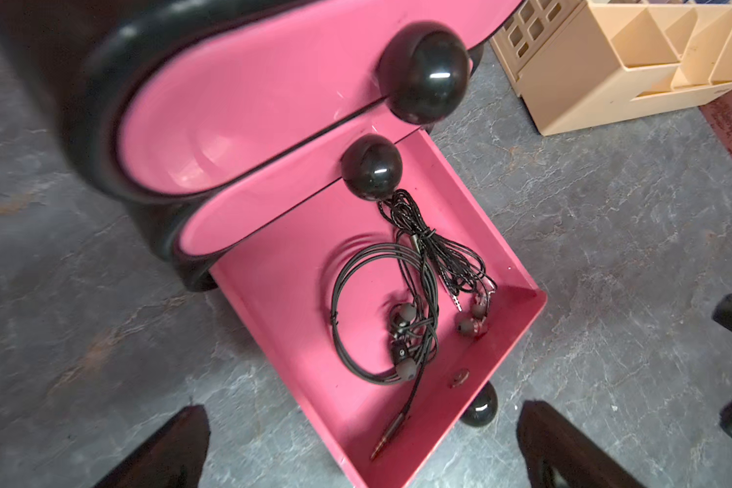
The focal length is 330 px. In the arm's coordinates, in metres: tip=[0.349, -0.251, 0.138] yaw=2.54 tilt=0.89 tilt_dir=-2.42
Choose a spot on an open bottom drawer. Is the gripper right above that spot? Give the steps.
Open bottom drawer: at (284, 307)
Where the gripper would land: (311, 397)
Offset right in the picture ≈ -0.019 m
Offset up in the picture ≈ 0.049 m
Picture right, in the arm's axes = (cos(yaw), sin(yaw)) = (cos(2.54), sin(2.54)) = (-0.824, 0.566)
Picture up, in the arm's axes = (-sin(yaw), cos(yaw)) = (-0.566, -0.824)
Move = offset right · picture right + offset up · picture up = -0.019 · (-0.824, 0.566) + 0.049 · (-0.566, -0.824) = (-0.012, -0.051) m
Goal = tip + move = (0.349, -0.251) + (-0.012, -0.051) = (0.337, -0.302) m
Length of the move = √((-0.012)² + (-0.051)²) = 0.052 m
Lined up (within 0.02 m)? 0.052 ≥ 0.02, so no
